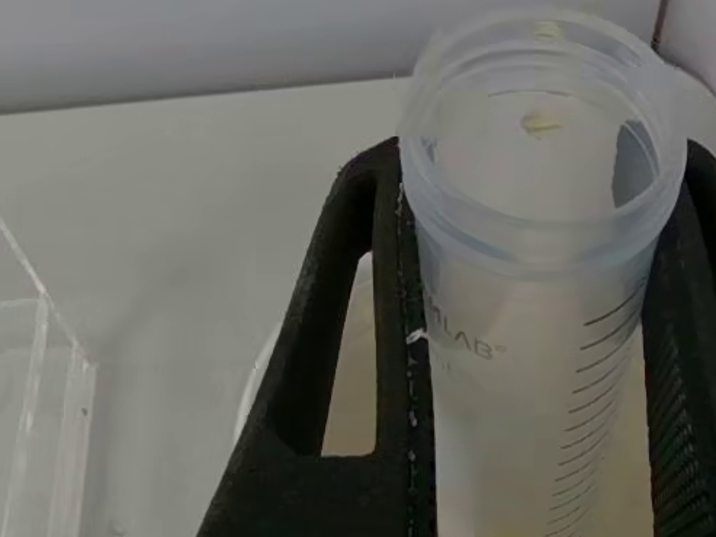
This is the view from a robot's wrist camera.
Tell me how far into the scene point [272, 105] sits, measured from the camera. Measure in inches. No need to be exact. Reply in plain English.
Point [272, 105] appears at a camera distance of 12 in.
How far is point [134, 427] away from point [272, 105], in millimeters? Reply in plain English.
Straight-line distance, point [134, 427] to point [272, 105]: 118 mm.
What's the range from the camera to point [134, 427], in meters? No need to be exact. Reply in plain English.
The distance from the camera to point [134, 427] is 0.25 m.
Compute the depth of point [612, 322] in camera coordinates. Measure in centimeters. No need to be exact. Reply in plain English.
The distance between the lens and point [612, 322] is 12 cm.
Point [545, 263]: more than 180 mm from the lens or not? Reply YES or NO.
NO
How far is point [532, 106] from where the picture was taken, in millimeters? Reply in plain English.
The camera is separated from point [532, 106] by 116 mm.
